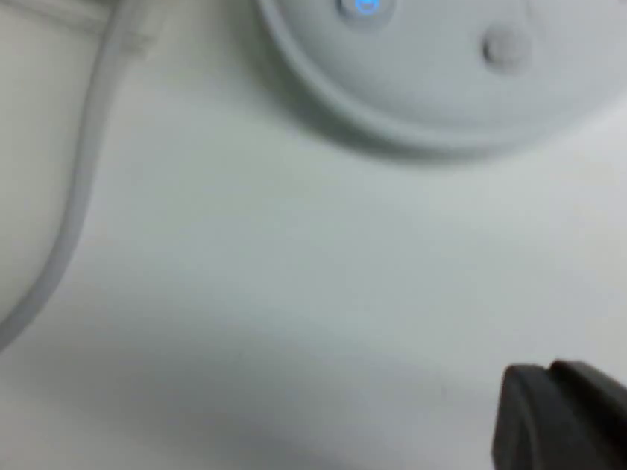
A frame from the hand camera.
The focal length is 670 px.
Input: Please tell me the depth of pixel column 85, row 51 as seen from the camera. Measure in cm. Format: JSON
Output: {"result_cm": 23.7}
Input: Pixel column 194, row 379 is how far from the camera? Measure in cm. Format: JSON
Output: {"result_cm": 24.1}
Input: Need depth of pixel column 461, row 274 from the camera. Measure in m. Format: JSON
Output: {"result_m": 0.238}
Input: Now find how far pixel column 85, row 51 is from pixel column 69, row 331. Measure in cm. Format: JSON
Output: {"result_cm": 10.1}
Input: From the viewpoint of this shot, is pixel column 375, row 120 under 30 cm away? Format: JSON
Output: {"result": true}
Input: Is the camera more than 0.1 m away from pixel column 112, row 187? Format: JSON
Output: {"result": true}
